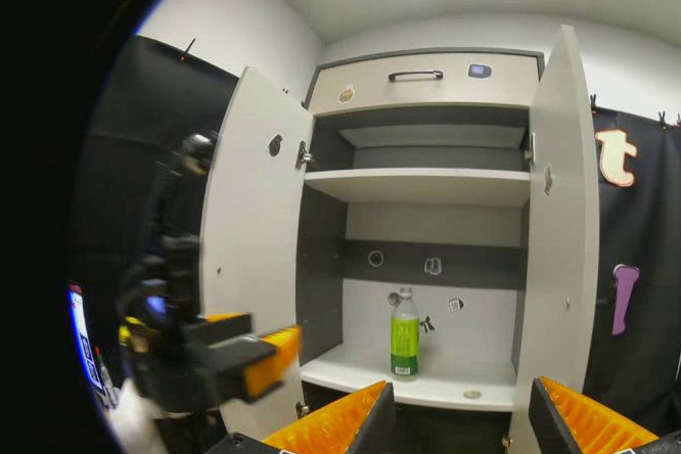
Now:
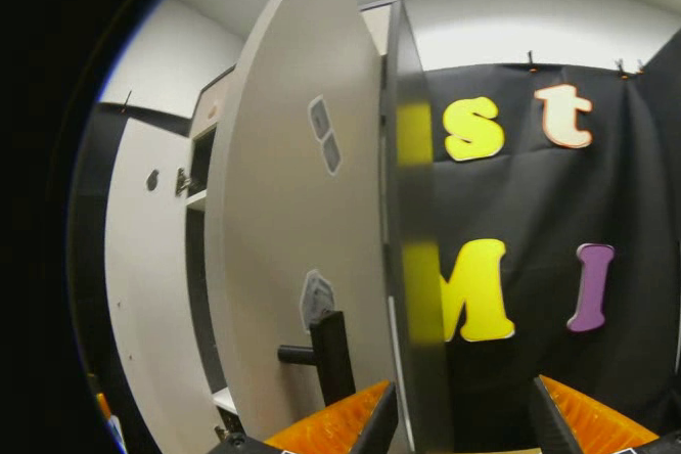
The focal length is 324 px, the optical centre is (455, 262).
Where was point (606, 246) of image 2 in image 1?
[635, 269]
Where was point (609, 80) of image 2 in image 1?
[652, 129]
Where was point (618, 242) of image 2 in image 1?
[643, 267]
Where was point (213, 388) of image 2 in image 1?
[303, 362]
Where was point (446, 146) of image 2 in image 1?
hidden
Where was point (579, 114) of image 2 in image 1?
[627, 157]
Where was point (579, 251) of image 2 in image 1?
[615, 270]
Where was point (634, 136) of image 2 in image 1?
[666, 181]
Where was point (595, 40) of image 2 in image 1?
[645, 87]
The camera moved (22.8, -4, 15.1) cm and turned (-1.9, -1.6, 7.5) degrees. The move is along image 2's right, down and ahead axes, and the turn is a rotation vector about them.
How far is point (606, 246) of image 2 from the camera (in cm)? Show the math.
In image 1: (635, 269)
Lens distortion: too large to triangulate
Depth by eye ≈ 84.4 cm
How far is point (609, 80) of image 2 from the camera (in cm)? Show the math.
In image 1: (652, 129)
Lens distortion: too large to triangulate
Depth by eye ≈ 87.6 cm
